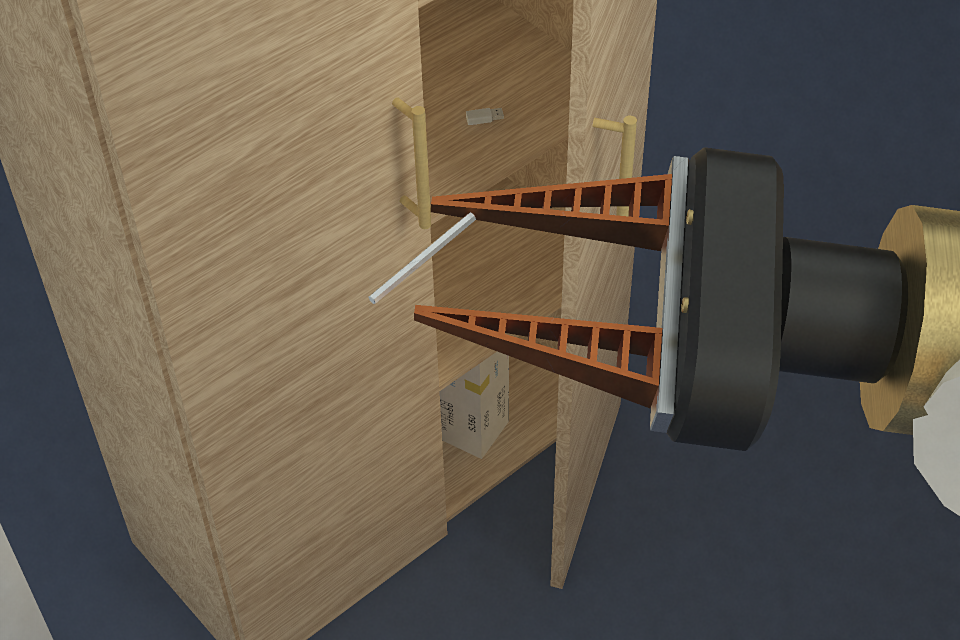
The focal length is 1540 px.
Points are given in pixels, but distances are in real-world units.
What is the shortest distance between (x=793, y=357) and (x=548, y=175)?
1.274 m

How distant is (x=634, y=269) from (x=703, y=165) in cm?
158.5

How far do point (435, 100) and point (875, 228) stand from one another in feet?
2.757

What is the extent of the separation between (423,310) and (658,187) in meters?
0.096

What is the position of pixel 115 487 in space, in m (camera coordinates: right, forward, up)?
(-0.409, 1.728, -0.188)

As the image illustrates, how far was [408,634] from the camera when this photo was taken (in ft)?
5.705

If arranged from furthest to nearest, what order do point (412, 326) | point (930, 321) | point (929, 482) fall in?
1. point (412, 326)
2. point (929, 482)
3. point (930, 321)

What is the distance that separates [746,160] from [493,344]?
4.18 inches

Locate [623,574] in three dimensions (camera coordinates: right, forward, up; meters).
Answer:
(0.166, 1.786, -0.295)

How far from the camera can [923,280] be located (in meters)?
0.487

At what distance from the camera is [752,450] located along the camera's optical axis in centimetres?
189.7

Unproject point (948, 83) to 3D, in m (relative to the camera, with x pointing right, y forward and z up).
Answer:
(0.710, 2.335, 0.359)

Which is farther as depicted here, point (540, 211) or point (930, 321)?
point (540, 211)

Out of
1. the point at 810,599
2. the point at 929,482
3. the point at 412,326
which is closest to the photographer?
the point at 929,482

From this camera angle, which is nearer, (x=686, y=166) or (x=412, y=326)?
(x=686, y=166)

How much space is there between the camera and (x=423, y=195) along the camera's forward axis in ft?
4.353

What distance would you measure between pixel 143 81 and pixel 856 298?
70.0cm

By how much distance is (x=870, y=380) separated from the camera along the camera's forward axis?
51.5cm

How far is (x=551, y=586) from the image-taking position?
177.7 cm

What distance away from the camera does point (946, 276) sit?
1.592 ft

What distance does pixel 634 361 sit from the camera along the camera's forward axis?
6.534 ft

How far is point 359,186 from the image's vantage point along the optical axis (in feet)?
4.318
